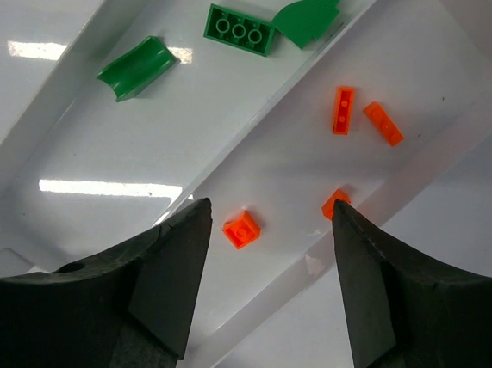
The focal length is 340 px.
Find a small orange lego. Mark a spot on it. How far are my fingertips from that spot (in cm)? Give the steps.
Where the fingertips would meet: pixel (270, 207), depth ≈ 14.9 cm
Small orange lego: pixel (242, 230), depth ≈ 19.8 cm
Forward = object depth − fingertip depth = 19.8 − 14.9 = 4.9 cm
Right of the fingertips ≈ -1.8 cm
Down from the fingertips ≈ 2.0 cm
Total distance = √(forward² + right² + down²) = √(4.9² + (-1.8)² + 2.0²) = 5.6 cm
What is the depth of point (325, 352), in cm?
23.2
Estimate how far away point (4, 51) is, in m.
0.175
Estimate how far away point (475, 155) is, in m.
0.189
